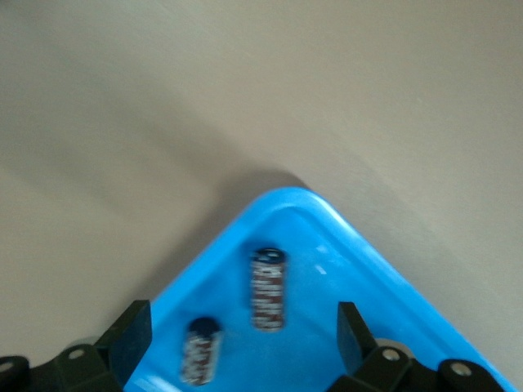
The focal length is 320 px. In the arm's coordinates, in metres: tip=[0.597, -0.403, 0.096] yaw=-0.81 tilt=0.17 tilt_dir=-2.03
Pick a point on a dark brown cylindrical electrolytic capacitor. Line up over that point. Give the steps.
Dark brown cylindrical electrolytic capacitor: at (267, 260)
Where the gripper would land: (244, 246)
Offset right in the picture ≈ 0.018 m
Offset up in the picture ≈ -0.002 m
Picture right, in the arm's axes = (cos(yaw), sin(yaw)) = (cos(-0.81), sin(-0.81)) = (0.689, -0.724)
Picture up, in the arm's axes = (-sin(yaw), cos(yaw)) = (0.724, 0.689)
Move = offset right × picture right + offset up × picture up = 0.018 × (0.689, -0.724) + (-0.002) × (0.724, 0.689) = (0.011, -0.014) m
New position = tip + move = (0.597, -0.403) + (0.011, -0.014) = (0.608, -0.417) m
Distance to move = √(0.011² + (-0.014)²) = 0.018 m
Lined up to begin with (within 0.02 m)? 0.018 < 0.02, so yes
